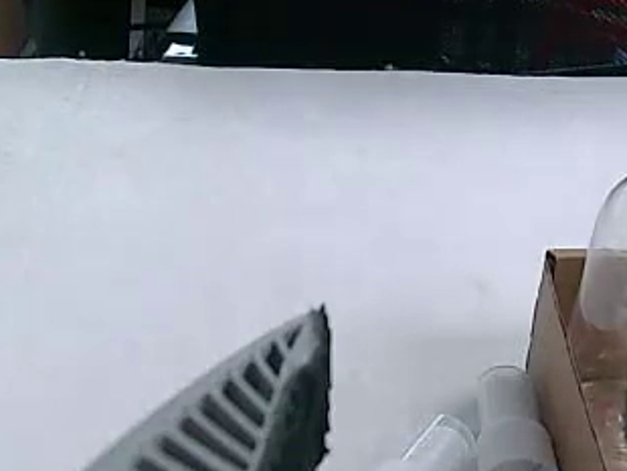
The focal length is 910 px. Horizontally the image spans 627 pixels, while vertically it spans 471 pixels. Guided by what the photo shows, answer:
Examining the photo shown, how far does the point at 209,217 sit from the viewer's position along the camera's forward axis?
43.9 centimetres

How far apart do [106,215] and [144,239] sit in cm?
2.9

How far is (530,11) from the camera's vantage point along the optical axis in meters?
0.78

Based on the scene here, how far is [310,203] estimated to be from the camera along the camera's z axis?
0.45 m

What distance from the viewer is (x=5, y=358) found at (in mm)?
378

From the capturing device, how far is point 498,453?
30.6 centimetres

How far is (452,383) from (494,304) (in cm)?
4.9

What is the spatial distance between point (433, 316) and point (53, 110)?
0.26 m

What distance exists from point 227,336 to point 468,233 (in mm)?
124

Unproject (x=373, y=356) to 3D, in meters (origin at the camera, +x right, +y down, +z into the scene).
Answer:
(0.024, 0.048, 0.368)

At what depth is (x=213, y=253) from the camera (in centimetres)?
41.7

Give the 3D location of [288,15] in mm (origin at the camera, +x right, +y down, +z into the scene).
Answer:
(-23, -196, 806)

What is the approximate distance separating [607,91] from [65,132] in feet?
1.03

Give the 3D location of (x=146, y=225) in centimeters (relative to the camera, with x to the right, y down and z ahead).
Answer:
(-7.7, -0.5, 43.5)

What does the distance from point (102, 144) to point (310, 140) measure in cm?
11.0

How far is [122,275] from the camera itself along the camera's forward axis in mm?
409

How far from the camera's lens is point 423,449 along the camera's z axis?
31.4cm

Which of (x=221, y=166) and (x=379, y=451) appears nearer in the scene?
(x=379, y=451)

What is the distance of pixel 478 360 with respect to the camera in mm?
367

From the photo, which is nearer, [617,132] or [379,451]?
[379,451]

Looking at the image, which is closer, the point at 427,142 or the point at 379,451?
the point at 379,451
